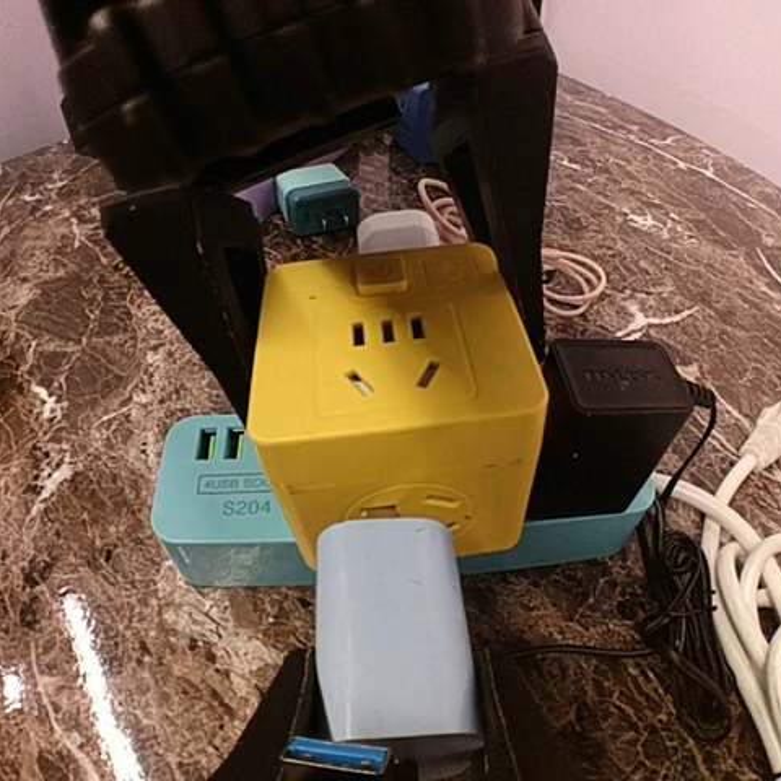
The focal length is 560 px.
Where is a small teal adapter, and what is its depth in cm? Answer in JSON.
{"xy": [318, 196], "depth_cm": 29.7}
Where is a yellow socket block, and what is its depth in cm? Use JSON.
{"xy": [401, 391], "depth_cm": 10.6}
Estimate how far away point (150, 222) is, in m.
0.100
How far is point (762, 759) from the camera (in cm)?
12.7
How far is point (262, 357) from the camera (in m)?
0.114
